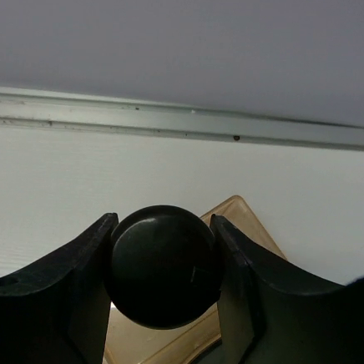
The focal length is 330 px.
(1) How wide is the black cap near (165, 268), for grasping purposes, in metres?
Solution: Roughly 0.037 metres.
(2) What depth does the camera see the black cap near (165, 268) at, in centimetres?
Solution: Approximately 10.1 centimetres.
